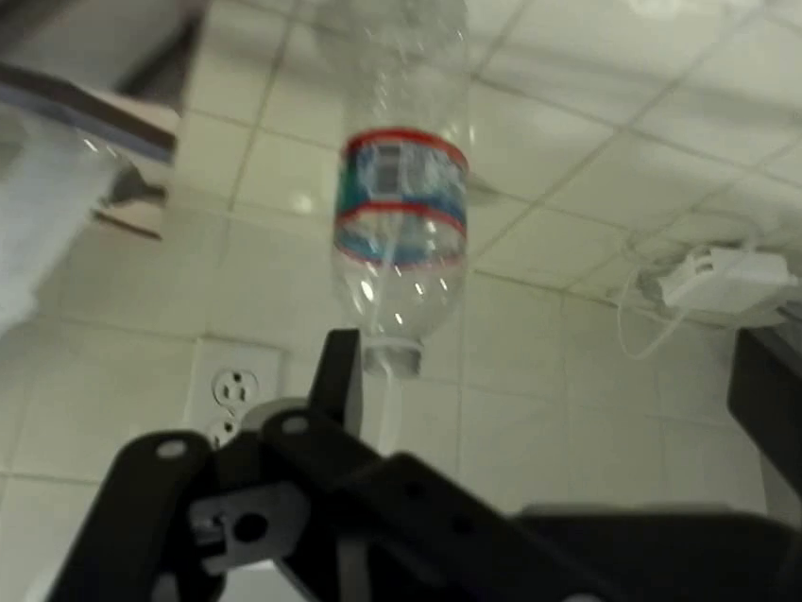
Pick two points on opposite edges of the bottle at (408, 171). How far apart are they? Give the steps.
True span ≈ 6.2 cm
Opposite edges: (340, 173), (467, 170)
Span in the image = √((467 - 340)² + (173 - 170)²) = 127 px
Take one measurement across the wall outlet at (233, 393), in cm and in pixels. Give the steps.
True span ≈ 6.2 cm
Opposite edges: (190, 387), (271, 400)
Span in the image = √((271 - 190)² + (400 - 387)²) = 82 px
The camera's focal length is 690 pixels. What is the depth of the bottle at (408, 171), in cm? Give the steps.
Distance from the camera = focal length · true span / span in the image = 690 · 6.2 / 127 = 33.7 cm
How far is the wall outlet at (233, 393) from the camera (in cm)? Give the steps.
Distance from the camera = focal length · true span / span in the image = 690 · 6.2 / 82 = 52.2 cm
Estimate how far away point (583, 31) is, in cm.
38.2
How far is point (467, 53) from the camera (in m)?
0.379
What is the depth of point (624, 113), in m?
0.444
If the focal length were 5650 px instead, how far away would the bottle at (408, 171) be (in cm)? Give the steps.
Distance from the camera = focal length · true span / span in the image = 5650 · 6.2 / 127 = 275.8 cm
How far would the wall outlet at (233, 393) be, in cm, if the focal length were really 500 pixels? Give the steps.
Distance from the camera = focal length · true span / span in the image = 500 · 6.2 / 82 = 37.8 cm
